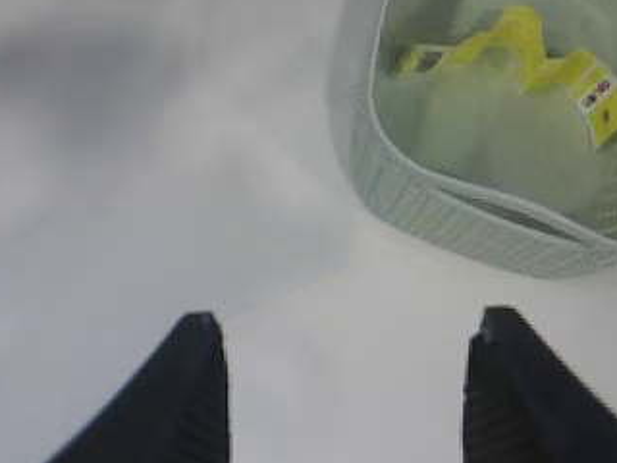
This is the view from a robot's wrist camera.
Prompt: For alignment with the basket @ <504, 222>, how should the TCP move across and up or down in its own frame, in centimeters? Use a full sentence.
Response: In the tool frame, pointing the fingers straight at the basket @ <504, 222> calls for a shift of 6.9 centimeters to the right and 11.6 centimeters down.

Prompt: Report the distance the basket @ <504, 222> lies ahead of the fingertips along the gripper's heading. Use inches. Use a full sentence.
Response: Along where the gripper points, the separation between its tips and the basket @ <504, 222> is 9.2 inches.

